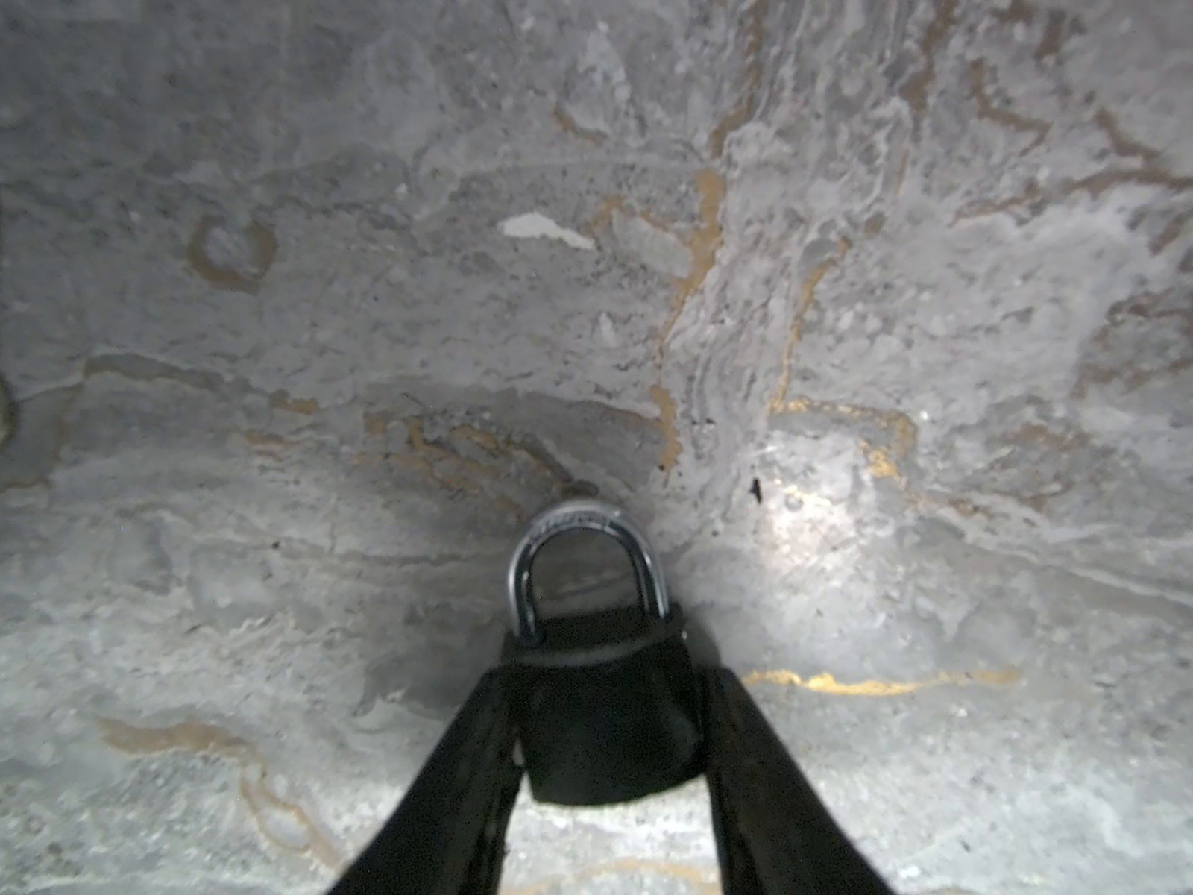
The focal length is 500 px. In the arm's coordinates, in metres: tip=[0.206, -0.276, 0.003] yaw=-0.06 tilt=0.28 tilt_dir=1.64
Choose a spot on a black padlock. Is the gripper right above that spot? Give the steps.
Black padlock: at (604, 743)
Where the gripper would land: (606, 708)
Error right in the picture ≈ 0.000 m
Error up in the picture ≈ 0.003 m
Picture right, in the arm's axes = (cos(yaw), sin(yaw)) = (cos(-0.06), sin(-0.06)) = (0.998, -0.060)
Picture up, in the arm's axes = (-sin(yaw), cos(yaw)) = (0.060, 0.998)
Move = error right * picture right + error up * picture up = 0.000 * (0.998, -0.060) + 0.003 * (0.060, 0.998) = (0.000, 0.003) m
Target = tip + move = (0.206, -0.276) + (0.000, 0.003) = (0.206, -0.273) m
Length of the move = sqrt(0.000^2 + 0.003^2) = 0.003 m
Lined up (within 0.02 m)? 0.003 < 0.02, so yes
